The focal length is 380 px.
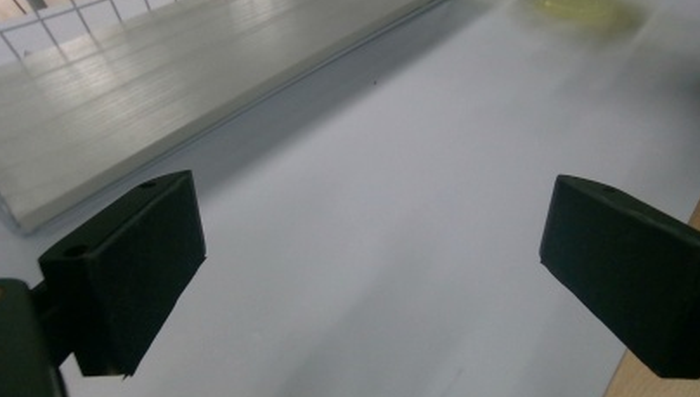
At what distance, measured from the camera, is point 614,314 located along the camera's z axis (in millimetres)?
69

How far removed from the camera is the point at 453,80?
0.28 meters

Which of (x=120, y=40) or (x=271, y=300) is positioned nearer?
(x=271, y=300)

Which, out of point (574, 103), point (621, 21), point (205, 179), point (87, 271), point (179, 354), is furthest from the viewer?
point (621, 21)

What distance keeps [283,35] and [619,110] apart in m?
0.25

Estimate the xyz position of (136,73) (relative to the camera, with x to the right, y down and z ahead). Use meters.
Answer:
(-0.145, -0.085, 0.252)

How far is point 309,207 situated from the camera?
0.665 ft

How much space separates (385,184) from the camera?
0.21m

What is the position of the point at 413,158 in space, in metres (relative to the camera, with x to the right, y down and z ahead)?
(0.038, -0.024, 0.226)

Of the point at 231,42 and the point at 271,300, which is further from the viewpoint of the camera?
the point at 231,42

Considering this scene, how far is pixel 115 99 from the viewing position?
0.23m

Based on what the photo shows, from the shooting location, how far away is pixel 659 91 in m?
0.27

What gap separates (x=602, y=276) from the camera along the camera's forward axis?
2.74 inches

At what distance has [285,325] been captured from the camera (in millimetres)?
162

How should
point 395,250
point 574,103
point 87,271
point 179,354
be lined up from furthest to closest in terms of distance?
point 574,103, point 395,250, point 179,354, point 87,271

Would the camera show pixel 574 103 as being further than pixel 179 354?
Yes

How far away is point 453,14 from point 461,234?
0.787 ft

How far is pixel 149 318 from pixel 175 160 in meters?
0.17

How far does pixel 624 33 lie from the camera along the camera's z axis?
325 mm

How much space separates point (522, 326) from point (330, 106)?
6.87 inches

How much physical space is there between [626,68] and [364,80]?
206mm

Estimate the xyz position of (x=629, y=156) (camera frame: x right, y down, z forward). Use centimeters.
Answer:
(17.2, -2.6, 23.0)

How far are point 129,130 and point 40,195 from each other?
56 millimetres
